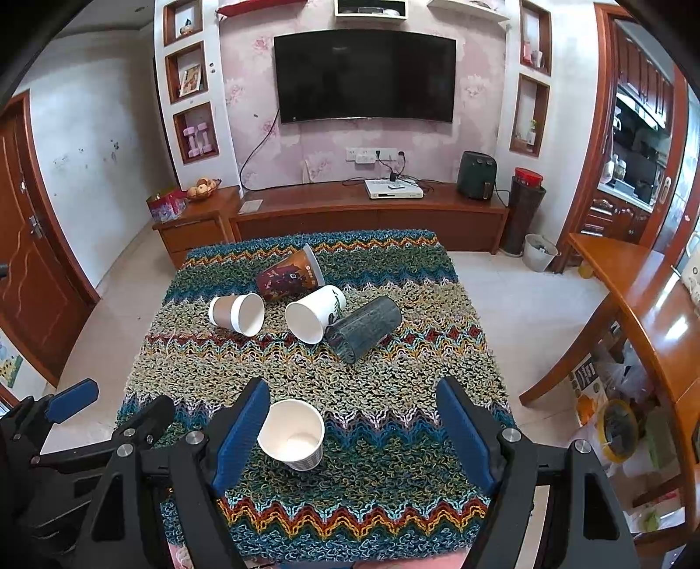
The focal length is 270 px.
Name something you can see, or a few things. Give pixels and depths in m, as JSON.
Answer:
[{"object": "white striped paper cup", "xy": [292, 435], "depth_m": 0.320}, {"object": "knitted zigzag cloth", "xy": [393, 442], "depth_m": 0.322}]

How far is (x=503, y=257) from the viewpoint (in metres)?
1.719

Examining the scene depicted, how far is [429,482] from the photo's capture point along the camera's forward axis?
0.922 ft

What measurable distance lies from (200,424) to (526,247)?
2032 mm

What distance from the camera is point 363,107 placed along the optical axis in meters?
1.312

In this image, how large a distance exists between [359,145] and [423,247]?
1310mm

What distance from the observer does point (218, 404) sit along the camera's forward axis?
1.179 feet

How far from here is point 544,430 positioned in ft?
2.907

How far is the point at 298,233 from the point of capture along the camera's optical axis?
1.531 metres

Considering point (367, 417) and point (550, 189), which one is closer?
point (367, 417)

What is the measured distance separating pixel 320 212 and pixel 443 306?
45.65 inches

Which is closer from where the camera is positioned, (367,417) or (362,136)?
(367,417)

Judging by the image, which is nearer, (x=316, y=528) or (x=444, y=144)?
(x=316, y=528)

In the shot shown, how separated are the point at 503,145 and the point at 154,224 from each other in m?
2.343

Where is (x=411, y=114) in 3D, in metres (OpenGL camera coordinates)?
(0.357, 1.217, -1.346)

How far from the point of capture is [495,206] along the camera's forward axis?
1490 millimetres

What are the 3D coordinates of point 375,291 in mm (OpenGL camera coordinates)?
(40, 34, -518)

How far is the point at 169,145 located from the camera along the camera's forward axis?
1.229 meters
